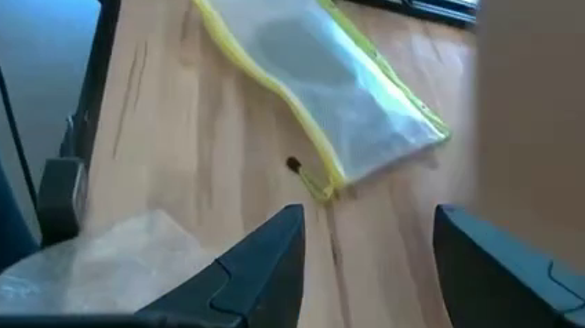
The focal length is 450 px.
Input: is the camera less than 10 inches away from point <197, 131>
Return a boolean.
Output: false
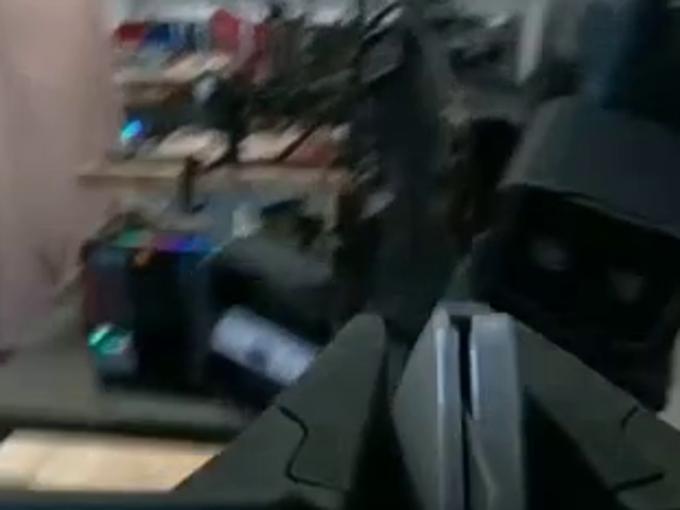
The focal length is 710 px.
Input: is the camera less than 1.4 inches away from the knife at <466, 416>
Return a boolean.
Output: false
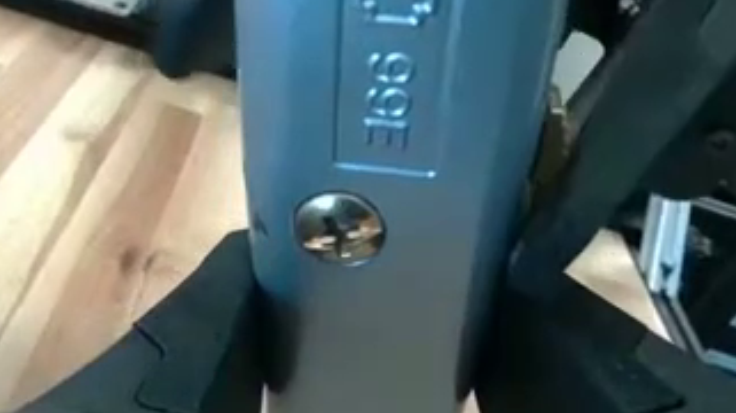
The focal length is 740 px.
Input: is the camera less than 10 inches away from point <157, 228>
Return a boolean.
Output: false
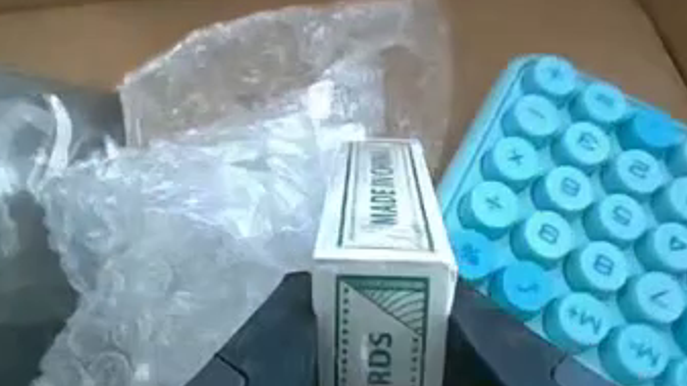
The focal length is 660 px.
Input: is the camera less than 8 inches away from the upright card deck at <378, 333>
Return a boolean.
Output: true
